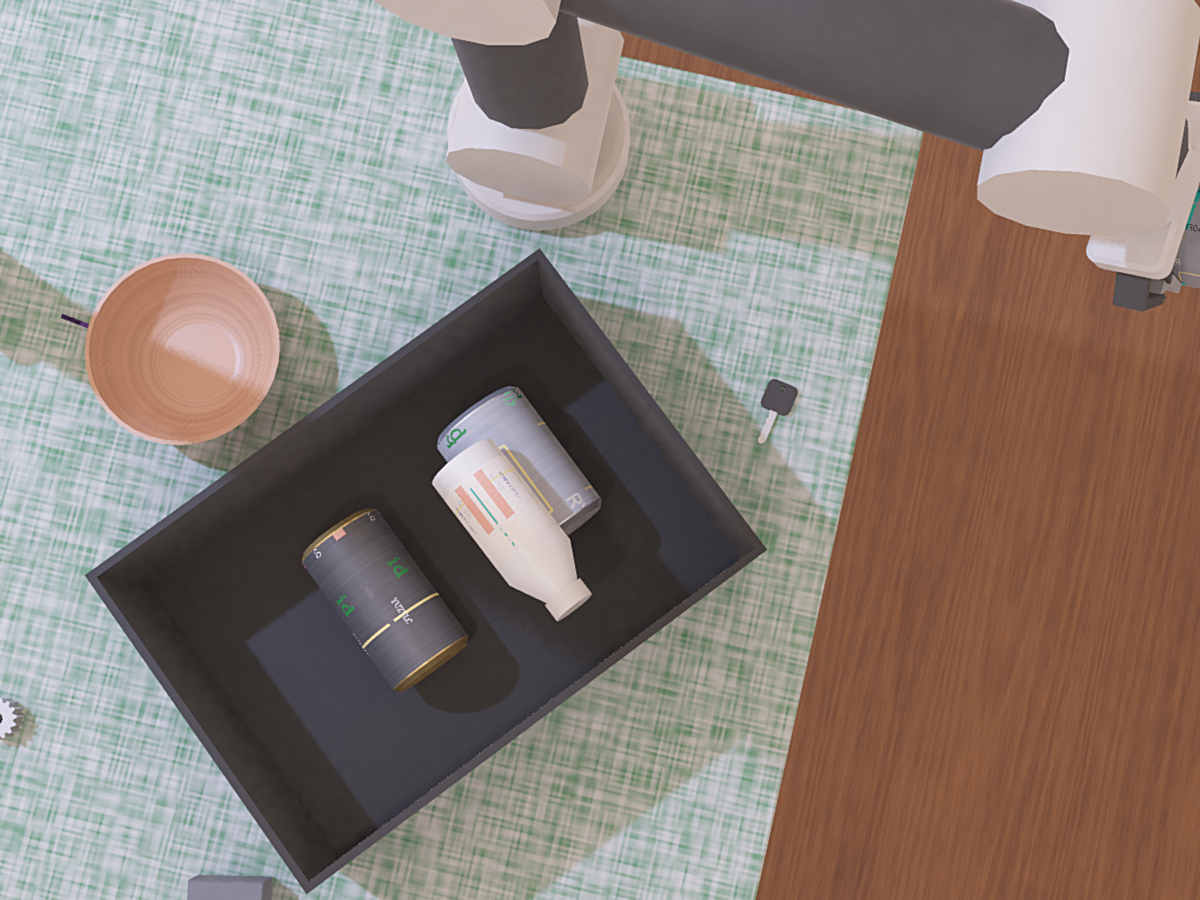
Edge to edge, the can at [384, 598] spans 64 mm.
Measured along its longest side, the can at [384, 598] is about 125 mm.
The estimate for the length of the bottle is 131 mm.
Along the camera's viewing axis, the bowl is 1196 mm out.
